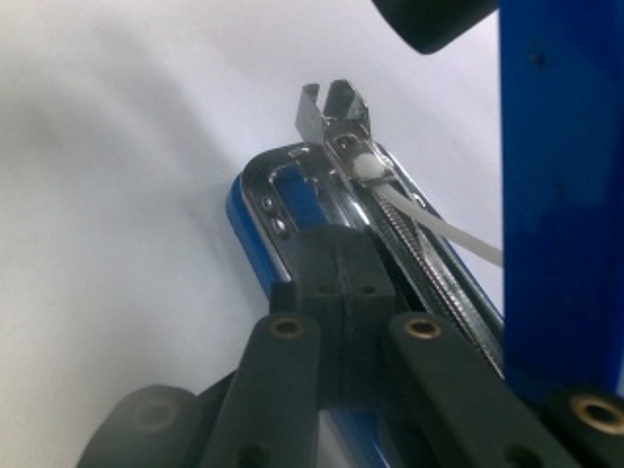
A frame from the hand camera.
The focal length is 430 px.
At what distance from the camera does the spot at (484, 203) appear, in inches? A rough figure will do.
I'd say 6 inches.

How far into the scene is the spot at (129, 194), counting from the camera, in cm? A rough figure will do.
13 centimetres or so.

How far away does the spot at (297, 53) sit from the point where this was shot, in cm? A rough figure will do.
About 20 centimetres from the camera.

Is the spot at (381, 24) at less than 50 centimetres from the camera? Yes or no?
yes

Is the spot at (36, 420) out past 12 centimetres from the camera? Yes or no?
no

